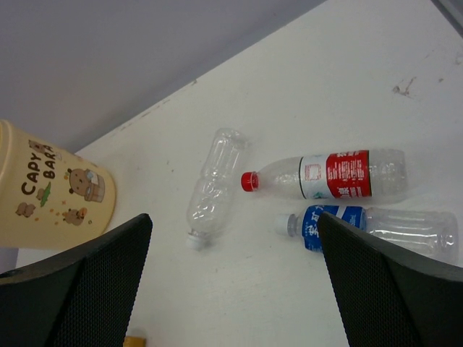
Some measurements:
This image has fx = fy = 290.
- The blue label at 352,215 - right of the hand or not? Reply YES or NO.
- YES.
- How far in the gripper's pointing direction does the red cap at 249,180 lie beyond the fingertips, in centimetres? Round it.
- 20 centimetres.
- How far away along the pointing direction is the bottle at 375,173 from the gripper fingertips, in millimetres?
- 143 millimetres.
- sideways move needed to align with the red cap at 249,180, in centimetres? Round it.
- 2 centimetres to the right.
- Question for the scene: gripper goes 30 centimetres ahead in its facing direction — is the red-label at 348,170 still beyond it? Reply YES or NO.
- NO.
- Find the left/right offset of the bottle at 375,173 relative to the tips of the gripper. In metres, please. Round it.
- 0.17 metres to the right.
